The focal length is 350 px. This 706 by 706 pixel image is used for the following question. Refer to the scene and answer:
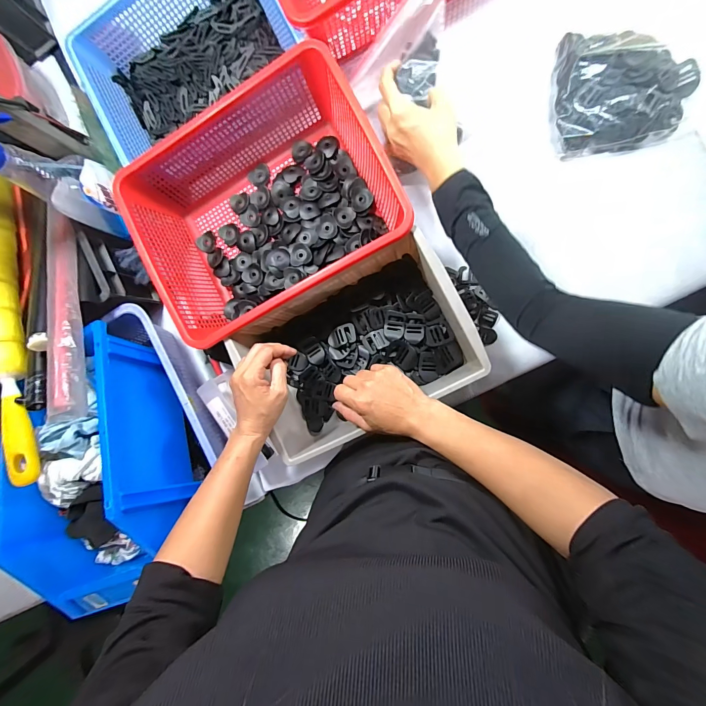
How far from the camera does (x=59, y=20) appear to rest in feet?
2.104

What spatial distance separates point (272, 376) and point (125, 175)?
34.7cm

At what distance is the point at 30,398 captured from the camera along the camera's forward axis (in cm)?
44.7

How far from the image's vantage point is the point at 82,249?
1.643ft

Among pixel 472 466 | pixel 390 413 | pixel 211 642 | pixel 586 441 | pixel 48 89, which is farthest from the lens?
pixel 48 89

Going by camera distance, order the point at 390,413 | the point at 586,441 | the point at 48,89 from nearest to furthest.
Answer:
1. the point at 390,413
2. the point at 586,441
3. the point at 48,89

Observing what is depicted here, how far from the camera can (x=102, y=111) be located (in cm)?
52.0

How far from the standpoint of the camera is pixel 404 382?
40.6cm

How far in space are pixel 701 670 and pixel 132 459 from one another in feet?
1.721

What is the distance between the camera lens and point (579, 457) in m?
0.602

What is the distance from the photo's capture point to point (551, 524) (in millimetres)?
298

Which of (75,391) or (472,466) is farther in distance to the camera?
(75,391)

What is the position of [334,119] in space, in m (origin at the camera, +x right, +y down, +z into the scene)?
(-0.027, -0.347, 0.517)

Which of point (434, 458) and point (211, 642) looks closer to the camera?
point (211, 642)

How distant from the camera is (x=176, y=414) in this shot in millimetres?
539

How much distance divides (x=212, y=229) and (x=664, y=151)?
684 mm

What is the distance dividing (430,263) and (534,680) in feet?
1.202

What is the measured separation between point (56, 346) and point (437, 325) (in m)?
0.490

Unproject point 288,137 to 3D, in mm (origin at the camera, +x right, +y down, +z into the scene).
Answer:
(-102, -340, 548)

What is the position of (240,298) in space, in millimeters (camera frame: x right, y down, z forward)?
(-182, -88, 562)

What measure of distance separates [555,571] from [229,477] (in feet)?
1.122

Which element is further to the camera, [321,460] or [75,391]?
[321,460]

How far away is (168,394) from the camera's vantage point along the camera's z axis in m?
0.535
